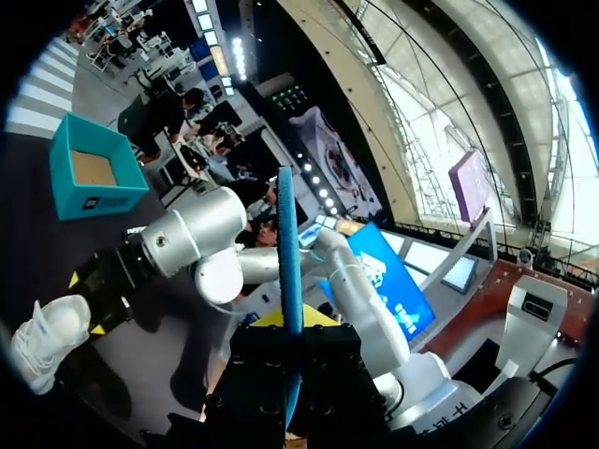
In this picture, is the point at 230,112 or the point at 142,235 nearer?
the point at 142,235

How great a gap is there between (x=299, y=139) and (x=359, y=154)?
6.153 feet

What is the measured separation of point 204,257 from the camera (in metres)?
0.307

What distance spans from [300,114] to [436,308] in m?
5.807

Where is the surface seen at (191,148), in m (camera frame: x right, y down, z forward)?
(-1.235, -0.940, 1.924)

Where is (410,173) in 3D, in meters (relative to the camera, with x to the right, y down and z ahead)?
(3.363, -1.663, 5.071)

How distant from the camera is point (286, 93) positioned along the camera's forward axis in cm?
502.2

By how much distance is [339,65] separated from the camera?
3.938 meters

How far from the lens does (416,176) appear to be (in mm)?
4629

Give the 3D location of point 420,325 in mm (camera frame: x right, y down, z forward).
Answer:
(990, 773, 1234)

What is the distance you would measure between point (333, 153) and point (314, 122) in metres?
1.159

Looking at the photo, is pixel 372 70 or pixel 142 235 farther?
pixel 372 70

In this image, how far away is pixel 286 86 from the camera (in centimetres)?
499.6

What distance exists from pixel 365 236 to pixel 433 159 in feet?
13.910

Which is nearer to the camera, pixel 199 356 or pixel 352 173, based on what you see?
pixel 199 356

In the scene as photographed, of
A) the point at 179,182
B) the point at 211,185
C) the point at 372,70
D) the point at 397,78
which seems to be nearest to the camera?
the point at 179,182

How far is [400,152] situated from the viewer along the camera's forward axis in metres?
5.065

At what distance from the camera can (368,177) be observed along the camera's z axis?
5.635 meters

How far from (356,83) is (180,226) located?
5.915 meters

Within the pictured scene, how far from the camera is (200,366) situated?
18.58 inches

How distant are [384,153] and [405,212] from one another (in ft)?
6.461

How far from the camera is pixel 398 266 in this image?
1420 millimetres

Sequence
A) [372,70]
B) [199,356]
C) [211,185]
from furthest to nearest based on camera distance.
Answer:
[372,70] > [211,185] > [199,356]
